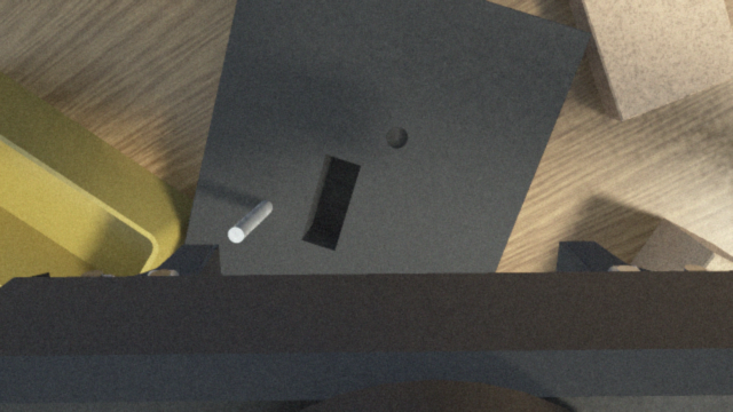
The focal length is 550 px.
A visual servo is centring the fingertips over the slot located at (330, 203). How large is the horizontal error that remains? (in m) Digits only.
0.033
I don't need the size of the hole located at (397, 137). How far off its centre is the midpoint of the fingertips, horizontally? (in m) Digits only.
0.024
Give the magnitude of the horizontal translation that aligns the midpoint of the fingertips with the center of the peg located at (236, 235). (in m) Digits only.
0.062
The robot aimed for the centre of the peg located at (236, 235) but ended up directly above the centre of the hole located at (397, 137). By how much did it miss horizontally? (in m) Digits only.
0.066
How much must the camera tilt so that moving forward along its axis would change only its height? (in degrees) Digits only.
17
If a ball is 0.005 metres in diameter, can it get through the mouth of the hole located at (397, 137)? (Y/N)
Y.
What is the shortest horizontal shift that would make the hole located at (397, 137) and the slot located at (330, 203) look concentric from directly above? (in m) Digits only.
0.041
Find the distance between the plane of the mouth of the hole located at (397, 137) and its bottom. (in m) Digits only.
0.004
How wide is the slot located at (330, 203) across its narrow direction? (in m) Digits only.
0.016
